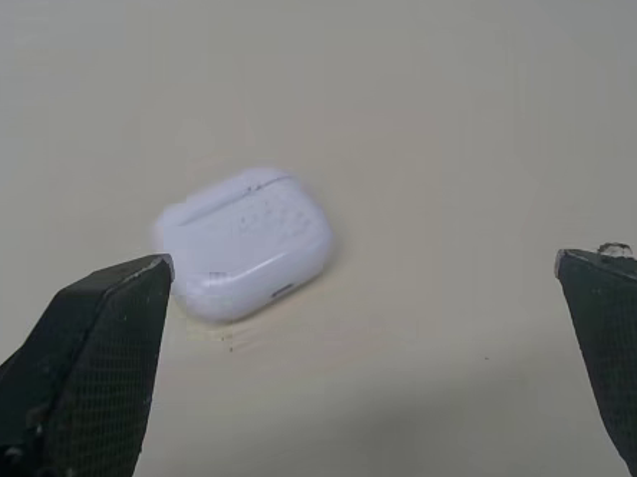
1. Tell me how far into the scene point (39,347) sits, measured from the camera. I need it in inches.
It's about 3 in away.
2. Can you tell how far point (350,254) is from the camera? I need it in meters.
It's roughly 0.19 m from the lens.
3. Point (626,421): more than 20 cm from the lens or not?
No
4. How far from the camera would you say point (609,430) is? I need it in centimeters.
8 cm from the camera.
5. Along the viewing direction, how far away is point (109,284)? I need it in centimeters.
I'd estimate 8 cm.
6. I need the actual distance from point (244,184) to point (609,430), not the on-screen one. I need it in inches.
They're about 5 in apart.
